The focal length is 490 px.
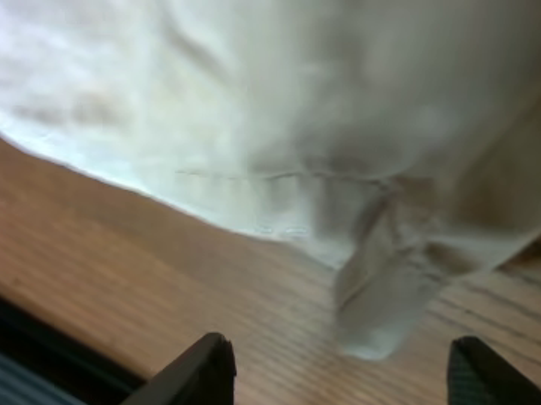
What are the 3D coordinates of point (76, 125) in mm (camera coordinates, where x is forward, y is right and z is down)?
(109, -40, -16)

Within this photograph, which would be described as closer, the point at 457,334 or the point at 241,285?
the point at 457,334

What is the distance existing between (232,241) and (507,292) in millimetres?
70

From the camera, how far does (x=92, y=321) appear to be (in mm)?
201

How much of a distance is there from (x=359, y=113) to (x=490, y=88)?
0.023m

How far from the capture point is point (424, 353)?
0.414 feet

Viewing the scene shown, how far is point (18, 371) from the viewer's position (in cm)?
22.4

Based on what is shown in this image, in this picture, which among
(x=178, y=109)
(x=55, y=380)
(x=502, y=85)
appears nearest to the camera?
(x=502, y=85)

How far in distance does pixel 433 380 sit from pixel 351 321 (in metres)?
0.040

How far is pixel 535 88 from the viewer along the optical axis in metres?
0.075

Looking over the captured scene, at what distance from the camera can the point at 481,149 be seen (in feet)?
0.270

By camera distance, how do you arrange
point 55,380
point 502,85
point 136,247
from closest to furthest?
point 502,85 → point 136,247 → point 55,380

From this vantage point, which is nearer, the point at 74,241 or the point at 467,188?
the point at 467,188

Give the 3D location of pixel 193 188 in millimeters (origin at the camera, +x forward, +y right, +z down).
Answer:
(113, -17, -3)

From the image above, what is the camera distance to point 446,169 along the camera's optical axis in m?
0.086

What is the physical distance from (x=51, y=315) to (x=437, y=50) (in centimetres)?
19.4

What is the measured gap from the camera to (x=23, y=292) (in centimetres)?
21.5

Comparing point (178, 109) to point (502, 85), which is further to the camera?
point (178, 109)

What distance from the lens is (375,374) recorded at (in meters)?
0.140

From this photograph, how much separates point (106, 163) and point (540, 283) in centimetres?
9.8

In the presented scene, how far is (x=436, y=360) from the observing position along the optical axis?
12.6 centimetres

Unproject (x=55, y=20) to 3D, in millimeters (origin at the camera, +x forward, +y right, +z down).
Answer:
(100, -41, -36)

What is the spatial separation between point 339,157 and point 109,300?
126 mm
